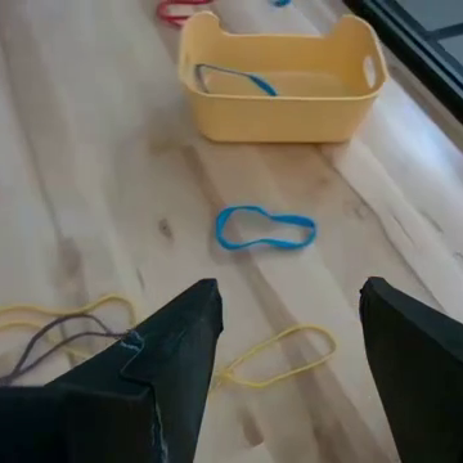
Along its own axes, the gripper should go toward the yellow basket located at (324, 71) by 5.0 cm to the right and 5.5 cm up.
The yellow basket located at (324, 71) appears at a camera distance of 38.5 cm.
